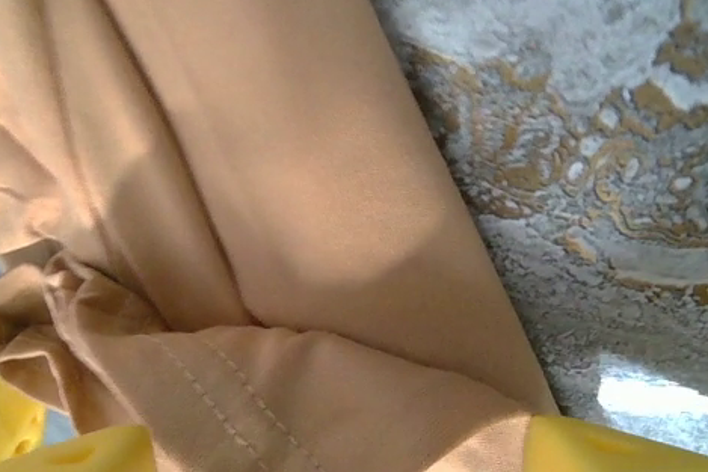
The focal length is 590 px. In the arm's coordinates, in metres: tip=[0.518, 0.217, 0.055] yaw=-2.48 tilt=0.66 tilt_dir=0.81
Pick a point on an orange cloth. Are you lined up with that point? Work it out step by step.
Orange cloth: pixel (135, 65)
Spot straight below the gripper: (350, 436)
Error right in the picture ≈ -0.065 m
Error up in the picture ≈ 0.047 m
Picture right, in the arm's axes = (cos(yaw), sin(yaw)) = (cos(-2.48), sin(-2.48)) = (-0.789, -0.614)
Picture up, in the arm's axes = (-sin(yaw), cos(yaw)) = (0.614, -0.789)
Move = error right × picture right + error up × picture up = -0.065 × (-0.789, -0.614) + 0.047 × (0.614, -0.789) = (0.080, 0.003) m
New position = tip + move = (0.518, 0.217) + (0.080, 0.003) = (0.598, 0.220) m
Length of the move = √(0.080² + 0.003²) = 0.080 m
Lined up (within 0.02 m)? 0.080 ≥ 0.02, so no
